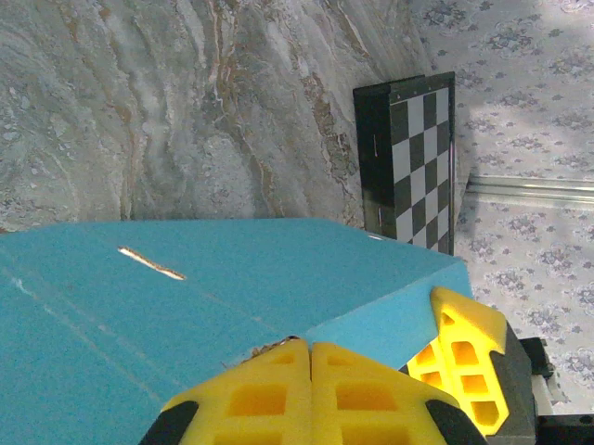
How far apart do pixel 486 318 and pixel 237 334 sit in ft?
0.417

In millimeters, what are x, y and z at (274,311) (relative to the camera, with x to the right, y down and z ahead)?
(-9, 28, 115)

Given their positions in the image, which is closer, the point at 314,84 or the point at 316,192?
the point at 314,84

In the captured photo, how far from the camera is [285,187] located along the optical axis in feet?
1.037

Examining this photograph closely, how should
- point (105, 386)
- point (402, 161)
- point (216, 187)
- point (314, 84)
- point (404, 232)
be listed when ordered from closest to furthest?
point (105, 386)
point (216, 187)
point (314, 84)
point (402, 161)
point (404, 232)

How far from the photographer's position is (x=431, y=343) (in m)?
0.173

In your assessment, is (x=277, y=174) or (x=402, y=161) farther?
(x=402, y=161)

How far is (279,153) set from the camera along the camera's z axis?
12.03 inches

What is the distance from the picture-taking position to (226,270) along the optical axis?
0.146m

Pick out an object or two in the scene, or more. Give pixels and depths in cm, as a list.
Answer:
- black-and-white checkerboard (418, 158): 42.1 cm
- paper box (186, 315): 10.7 cm

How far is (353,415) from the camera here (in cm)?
5.8

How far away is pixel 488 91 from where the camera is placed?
1.764 ft

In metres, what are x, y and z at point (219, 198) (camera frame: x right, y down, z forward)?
(-0.059, -0.018, 0.264)

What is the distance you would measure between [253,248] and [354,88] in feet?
0.841

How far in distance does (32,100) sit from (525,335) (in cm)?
74.8

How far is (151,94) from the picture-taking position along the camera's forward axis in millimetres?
216

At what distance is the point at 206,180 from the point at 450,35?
40.2cm

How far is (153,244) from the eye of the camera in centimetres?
16.4
